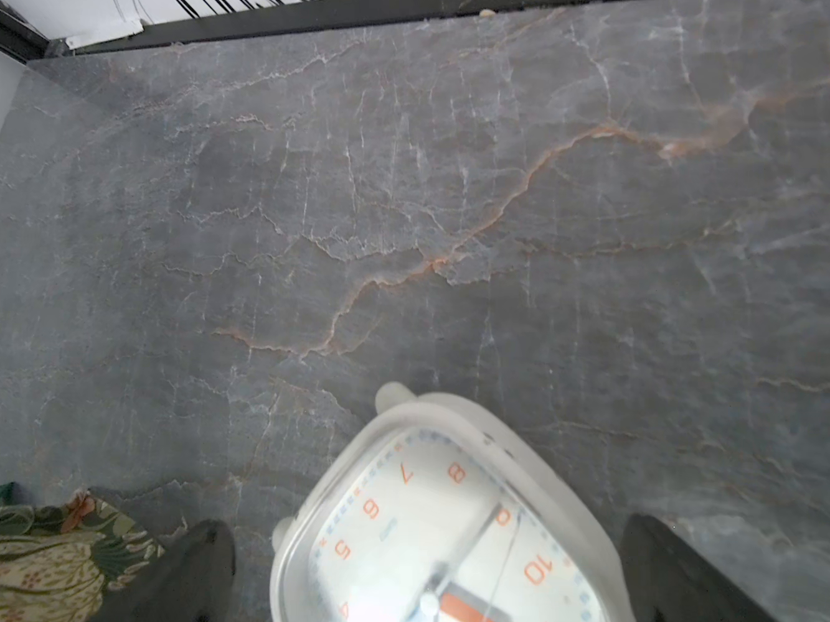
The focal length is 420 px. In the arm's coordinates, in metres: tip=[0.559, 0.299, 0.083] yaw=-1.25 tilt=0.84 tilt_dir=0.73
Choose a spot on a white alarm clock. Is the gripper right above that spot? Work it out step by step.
White alarm clock: pixel (442, 561)
Where the gripper would land: (467, 517)
Gap right in the picture: about -0.009 m
Gap up in the picture: about -0.012 m
Picture right, in the arm's axes = (cos(yaw), sin(yaw)) = (cos(-1.25), sin(-1.25)) = (0.315, -0.949)
Picture up, in the arm's axes = (-sin(yaw), cos(yaw)) = (0.949, 0.315)
Move = gap right * picture right + gap up * picture up = -0.009 * (0.315, -0.949) + (-0.012) * (0.949, 0.315) = (-0.014, 0.005) m
New position = tip + move = (0.559, 0.299) + (-0.014, 0.005) = (0.545, 0.304) m
Distance to move = sqrt((-0.014)^2 + 0.005^2) = 0.015 m
Lined up (within 0.02 m)? 0.015 < 0.02, so yes
